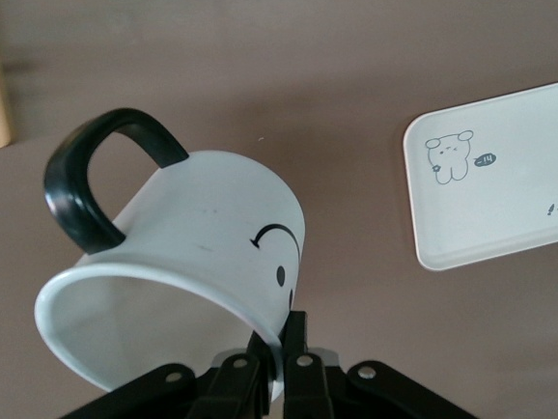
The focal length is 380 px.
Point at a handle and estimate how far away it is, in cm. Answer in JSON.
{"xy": [72, 204], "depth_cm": 10.7}
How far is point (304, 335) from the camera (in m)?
0.140
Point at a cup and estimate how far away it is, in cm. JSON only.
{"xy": [192, 269], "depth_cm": 11.5}
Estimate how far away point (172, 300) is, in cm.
18.0
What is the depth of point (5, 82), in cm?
37.6
